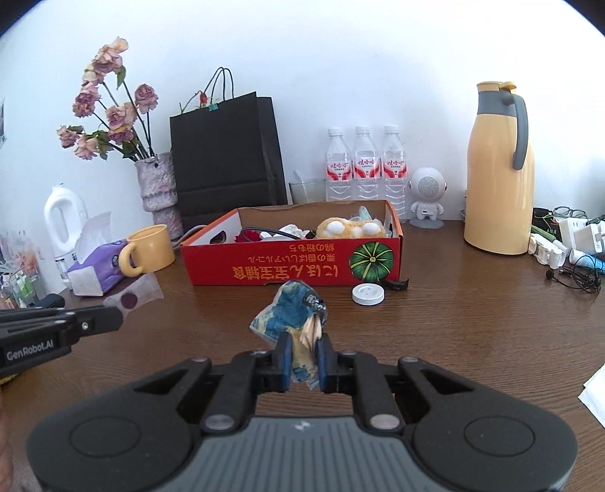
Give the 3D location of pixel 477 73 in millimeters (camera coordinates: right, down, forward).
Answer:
(411, -469, 441)

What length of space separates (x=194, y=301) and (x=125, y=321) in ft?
0.383

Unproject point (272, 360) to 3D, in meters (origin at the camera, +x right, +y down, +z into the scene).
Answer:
(-0.012, 0.033, 0.101)

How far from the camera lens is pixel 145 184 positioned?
2.067 feet

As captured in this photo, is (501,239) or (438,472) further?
(501,239)

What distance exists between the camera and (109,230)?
1.677 ft

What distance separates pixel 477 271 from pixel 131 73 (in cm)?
105.9

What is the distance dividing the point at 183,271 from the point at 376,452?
51.5 centimetres

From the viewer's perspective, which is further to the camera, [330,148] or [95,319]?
[330,148]

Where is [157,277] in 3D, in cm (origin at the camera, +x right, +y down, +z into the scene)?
(-27.8, 0.8, 48.7)

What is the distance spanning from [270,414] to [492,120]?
52.6 cm

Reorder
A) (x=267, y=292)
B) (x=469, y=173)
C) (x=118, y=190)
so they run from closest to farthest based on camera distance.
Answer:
(x=267, y=292) → (x=469, y=173) → (x=118, y=190)

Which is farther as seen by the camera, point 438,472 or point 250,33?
point 250,33

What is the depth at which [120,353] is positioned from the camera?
0.946 feet

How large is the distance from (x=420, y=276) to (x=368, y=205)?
0.212m

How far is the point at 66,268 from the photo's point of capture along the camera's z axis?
0.454m

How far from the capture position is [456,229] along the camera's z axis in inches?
21.80

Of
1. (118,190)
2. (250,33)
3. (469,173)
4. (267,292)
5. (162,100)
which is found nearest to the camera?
(267,292)

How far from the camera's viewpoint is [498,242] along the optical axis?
0.406m

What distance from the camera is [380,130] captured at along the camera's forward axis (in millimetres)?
563

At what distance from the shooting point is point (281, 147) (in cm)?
64.1

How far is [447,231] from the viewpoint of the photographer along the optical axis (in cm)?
54.3

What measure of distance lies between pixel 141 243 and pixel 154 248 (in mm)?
31
